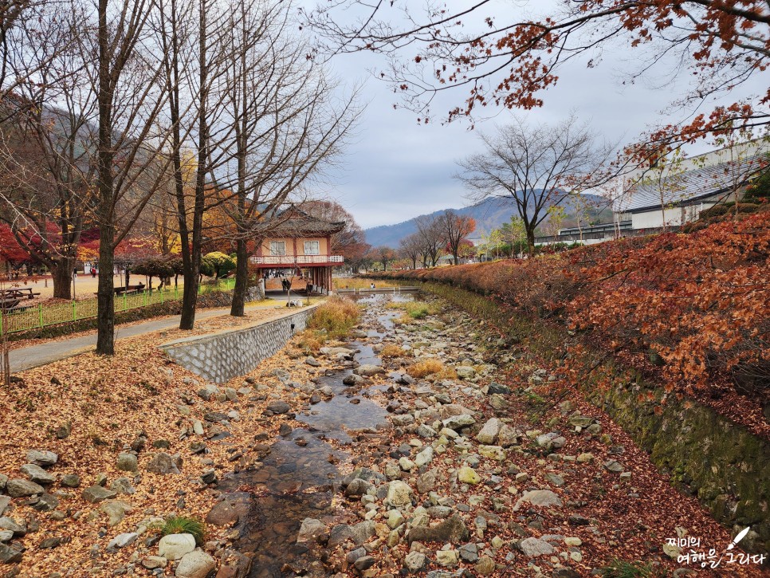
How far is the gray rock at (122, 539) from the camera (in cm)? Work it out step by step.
Opposite edges: (108, 544), (138, 536)
Real size ≈ 37.8 cm
Size in pixels = sqrt((138 - 108)^2 + (544 - 536)^2) = 31 px
Focal length ≈ 380 px
Depth = focal length * real size / size in pixels = 380 * 37.8 / 31 = 463.4 cm
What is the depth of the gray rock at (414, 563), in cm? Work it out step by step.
Opposite edges: (403, 562), (427, 562)
Real size ≈ 27.0 cm
Size in pixels = 427 - 403 = 24 px
Depth = focal length * real size / size in pixels = 380 * 27.0 / 24 = 427.5 cm
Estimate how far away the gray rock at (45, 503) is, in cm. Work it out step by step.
Opposite edges: (32, 504), (58, 504)
Real size ≈ 32.7 cm
Size in pixels = 58 - 32 = 26 px
Depth = focal length * real size / size in pixels = 380 * 32.7 / 26 = 477.9 cm
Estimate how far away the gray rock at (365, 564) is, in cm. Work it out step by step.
Opposite edges: (354, 566), (374, 559)
Real size ≈ 25.3 cm
Size in pixels = sqrt((374 - 354)^2 + (566 - 559)^2) = 21 px
Depth = focal length * real size / size in pixels = 380 * 25.3 / 21 = 457.8 cm
